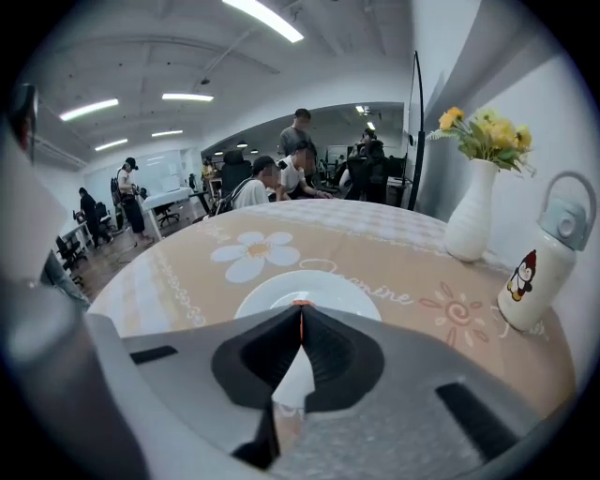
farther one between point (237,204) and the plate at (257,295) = Point (237,204)
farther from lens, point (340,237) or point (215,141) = Point (215,141)
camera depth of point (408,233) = 32.1 cm
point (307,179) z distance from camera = 179.4 cm
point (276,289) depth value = 17.6 cm
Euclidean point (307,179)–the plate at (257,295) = 183.6 cm
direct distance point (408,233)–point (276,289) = 35.5 cm
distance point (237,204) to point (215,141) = 566.2 cm
